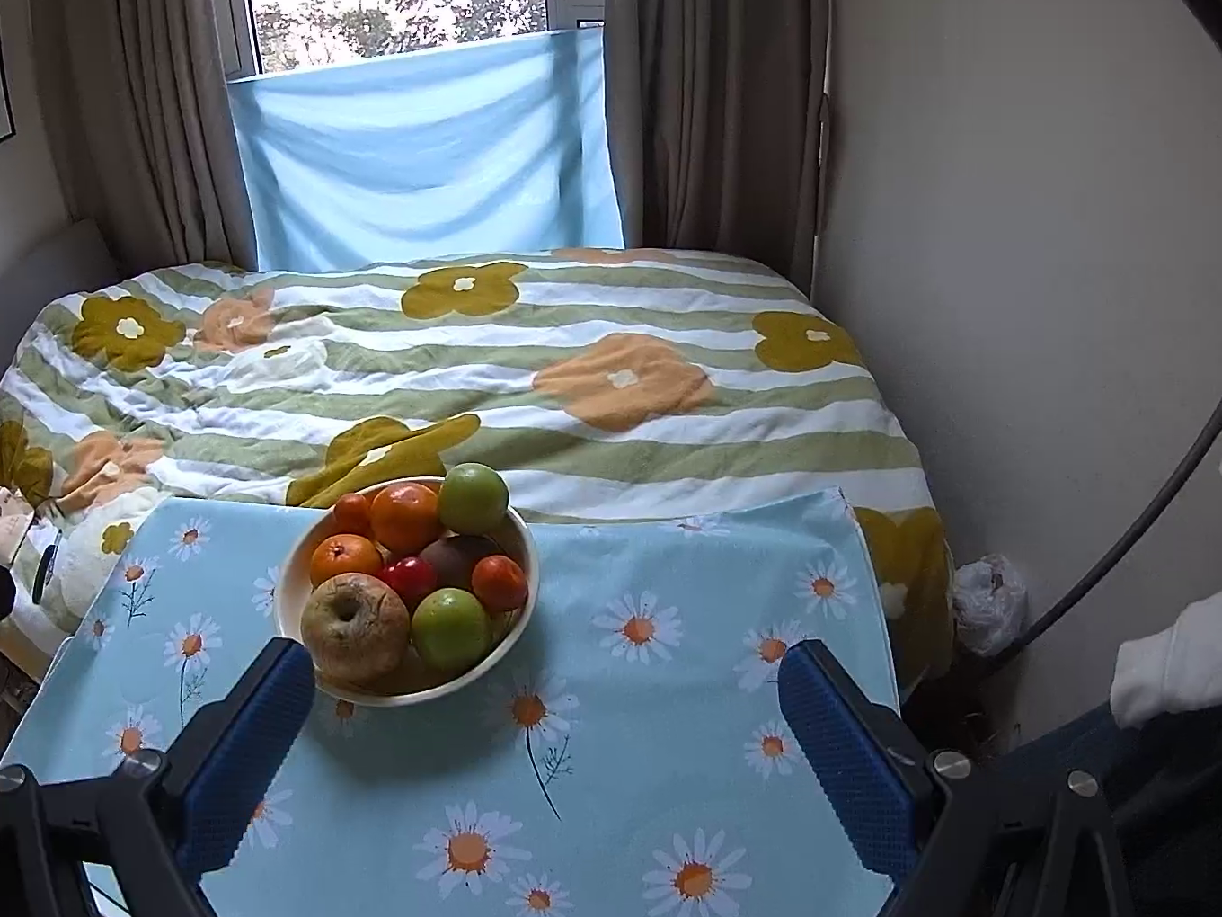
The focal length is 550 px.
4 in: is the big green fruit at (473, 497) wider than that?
no
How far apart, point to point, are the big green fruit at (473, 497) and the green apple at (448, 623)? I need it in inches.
around 3.9 in
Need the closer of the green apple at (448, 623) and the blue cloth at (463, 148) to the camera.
the green apple
